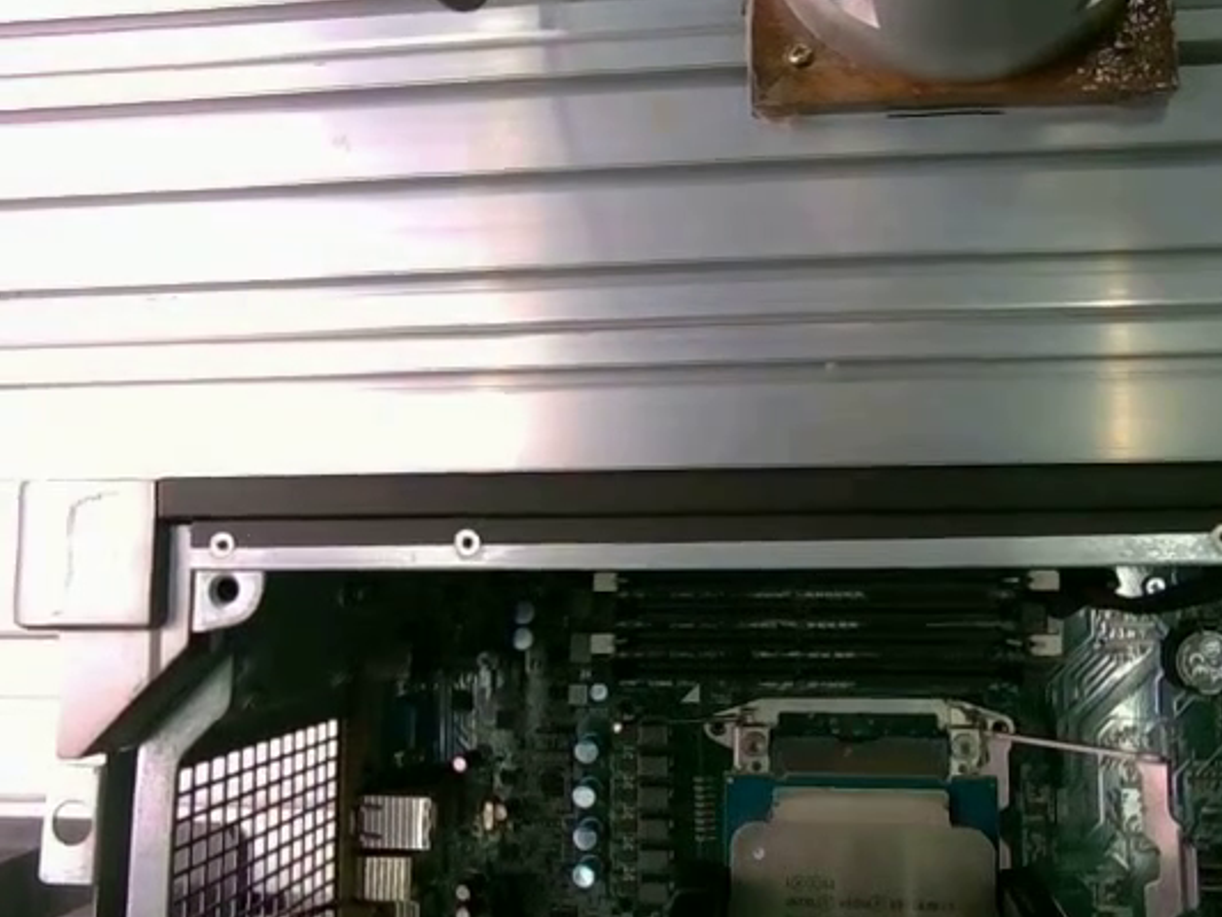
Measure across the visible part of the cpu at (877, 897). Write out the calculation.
Real span ≈ 4.3 cm
Edges: (730, 897), (998, 897)
Span in pixels = 998 - 730 = 268 px
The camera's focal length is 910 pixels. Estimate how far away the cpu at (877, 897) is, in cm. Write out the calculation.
Distance = focal length · real span / span in pixels = 910 · 4.3 / 268 = 14.6 cm
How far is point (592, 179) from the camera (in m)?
0.350
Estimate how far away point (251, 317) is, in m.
0.351
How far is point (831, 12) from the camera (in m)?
0.322
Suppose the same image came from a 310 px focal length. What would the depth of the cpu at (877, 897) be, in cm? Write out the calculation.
Distance = focal length · real span / span in pixels = 310 · 4.3 / 268 = 5.0 cm
